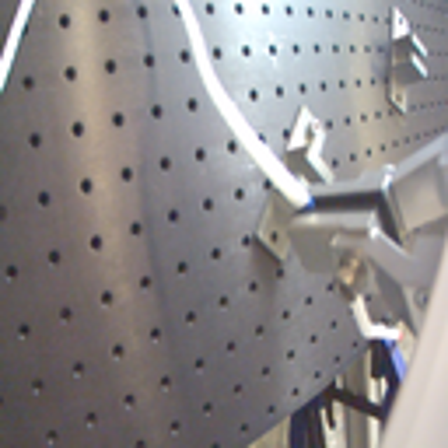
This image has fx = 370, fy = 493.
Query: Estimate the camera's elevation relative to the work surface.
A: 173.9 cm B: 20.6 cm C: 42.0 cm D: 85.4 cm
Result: B
